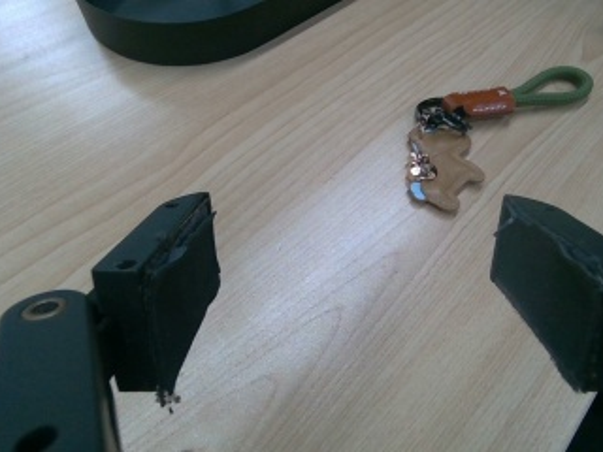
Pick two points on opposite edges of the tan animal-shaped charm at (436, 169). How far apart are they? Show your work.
Actual span ≈ 4.0 cm
Edge pixels: (410, 168), (483, 171)
Span in pixels = √((483 - 410)² + (171 - 168)²) = 73 px
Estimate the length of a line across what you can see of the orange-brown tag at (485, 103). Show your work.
Actual span ≈ 4.2 cm
Edge pixels: (445, 109), (513, 100)
Span in pixels = √((513 - 445)² + (109 - 100)²) = 69 px
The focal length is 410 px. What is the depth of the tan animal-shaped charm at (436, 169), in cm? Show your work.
Depth = focal length × actual span / span in pixels = 410 × 4.0 / 73 = 22.5 cm
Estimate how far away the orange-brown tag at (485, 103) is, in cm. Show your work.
Depth = focal length × actual span / span in pixels = 410 × 4.2 / 69 = 25.0 cm
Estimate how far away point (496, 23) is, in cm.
30.2
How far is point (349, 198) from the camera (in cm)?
21.3
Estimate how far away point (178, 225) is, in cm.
8.6
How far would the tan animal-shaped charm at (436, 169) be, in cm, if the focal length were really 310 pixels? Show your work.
Depth = focal length × actual span / span in pixels = 310 × 4.0 / 73 = 17.0 cm
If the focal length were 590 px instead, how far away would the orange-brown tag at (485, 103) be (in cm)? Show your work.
Depth = focal length × actual span / span in pixels = 590 × 4.2 / 69 = 35.9 cm
